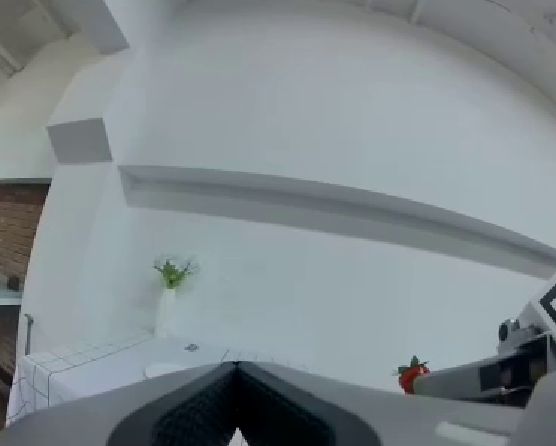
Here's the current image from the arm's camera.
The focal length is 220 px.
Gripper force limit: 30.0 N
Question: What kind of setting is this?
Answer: Indoor room with white walls

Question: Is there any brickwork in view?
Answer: Yes, there is brickwork at the left edge.

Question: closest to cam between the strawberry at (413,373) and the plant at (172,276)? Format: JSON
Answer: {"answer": "strawberry"}

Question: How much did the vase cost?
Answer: I can't tell the vase's price from the photo.

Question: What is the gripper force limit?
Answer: 30.0 N

